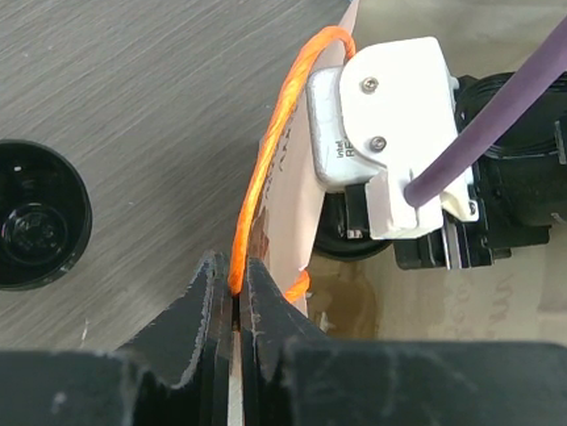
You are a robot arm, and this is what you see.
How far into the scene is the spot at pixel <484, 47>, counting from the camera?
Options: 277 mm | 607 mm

277 mm

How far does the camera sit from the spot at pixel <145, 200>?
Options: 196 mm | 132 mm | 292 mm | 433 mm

433 mm

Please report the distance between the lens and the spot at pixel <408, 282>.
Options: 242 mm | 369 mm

369 mm

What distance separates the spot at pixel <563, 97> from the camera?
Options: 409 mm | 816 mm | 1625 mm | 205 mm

205 mm

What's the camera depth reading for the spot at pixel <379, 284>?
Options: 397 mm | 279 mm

397 mm

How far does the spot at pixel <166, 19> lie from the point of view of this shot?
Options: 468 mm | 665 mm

468 mm

